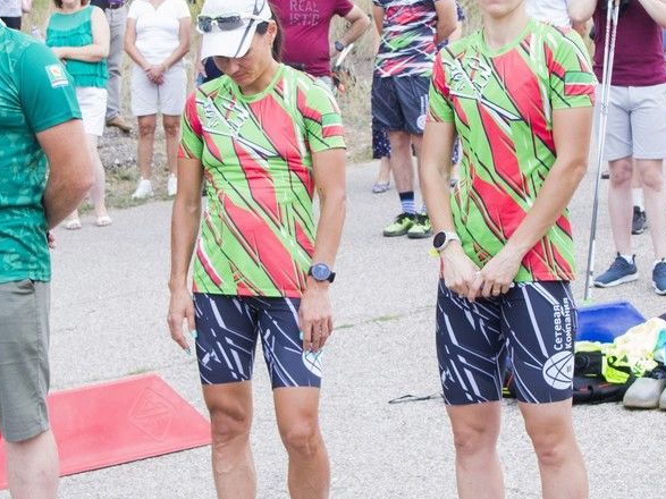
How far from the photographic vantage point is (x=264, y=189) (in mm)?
4185

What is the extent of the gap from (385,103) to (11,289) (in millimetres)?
6459

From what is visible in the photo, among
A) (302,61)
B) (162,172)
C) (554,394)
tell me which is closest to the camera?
(554,394)

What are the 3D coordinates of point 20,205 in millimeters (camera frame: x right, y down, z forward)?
(-979, -137, 4208)

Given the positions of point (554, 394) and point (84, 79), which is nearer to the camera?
point (554, 394)

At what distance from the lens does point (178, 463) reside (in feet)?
18.7

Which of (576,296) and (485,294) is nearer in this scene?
(485,294)

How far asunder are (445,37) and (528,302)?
6.50 m

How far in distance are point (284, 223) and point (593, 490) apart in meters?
1.86

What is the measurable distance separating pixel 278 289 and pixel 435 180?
0.59 metres

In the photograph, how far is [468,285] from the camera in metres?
3.90

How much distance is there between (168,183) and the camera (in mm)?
12779

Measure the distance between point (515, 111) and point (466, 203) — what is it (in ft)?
1.04

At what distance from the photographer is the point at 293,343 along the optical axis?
413cm

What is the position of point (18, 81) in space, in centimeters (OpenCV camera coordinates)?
(-97, -52, 414)

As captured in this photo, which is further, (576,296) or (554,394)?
(576,296)

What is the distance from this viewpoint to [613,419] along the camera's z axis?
19.8 feet

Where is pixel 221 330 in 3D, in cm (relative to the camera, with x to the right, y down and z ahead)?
(-34, 25, 416)

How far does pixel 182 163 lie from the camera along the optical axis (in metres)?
4.33

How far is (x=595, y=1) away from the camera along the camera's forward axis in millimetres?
8102

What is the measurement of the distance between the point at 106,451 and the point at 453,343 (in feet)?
7.50

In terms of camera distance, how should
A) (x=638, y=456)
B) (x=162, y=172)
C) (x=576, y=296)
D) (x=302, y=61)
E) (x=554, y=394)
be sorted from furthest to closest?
1. (x=162, y=172)
2. (x=302, y=61)
3. (x=576, y=296)
4. (x=638, y=456)
5. (x=554, y=394)

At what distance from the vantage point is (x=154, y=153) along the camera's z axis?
46.6 ft
